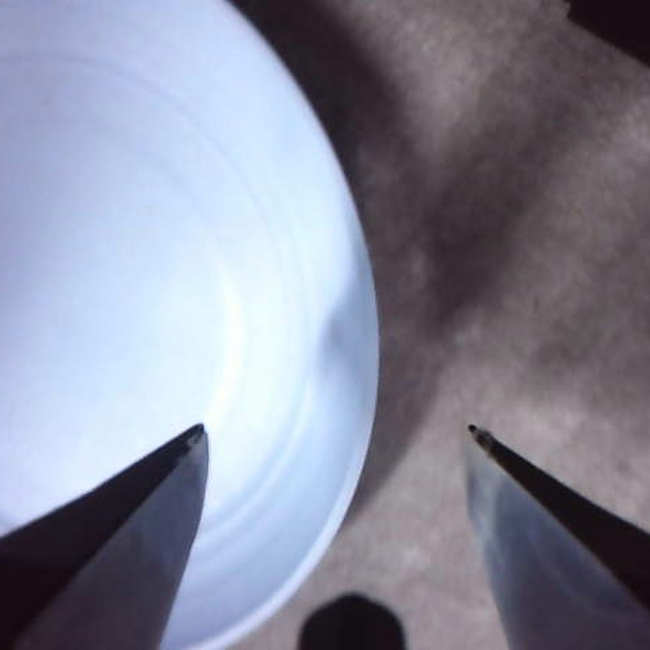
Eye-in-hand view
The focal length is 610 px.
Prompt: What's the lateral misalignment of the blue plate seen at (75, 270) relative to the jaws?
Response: Probably 79 mm left.

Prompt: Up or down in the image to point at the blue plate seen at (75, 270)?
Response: Move up in the image.

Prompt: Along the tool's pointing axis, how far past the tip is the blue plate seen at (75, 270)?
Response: Around 67 mm forward.

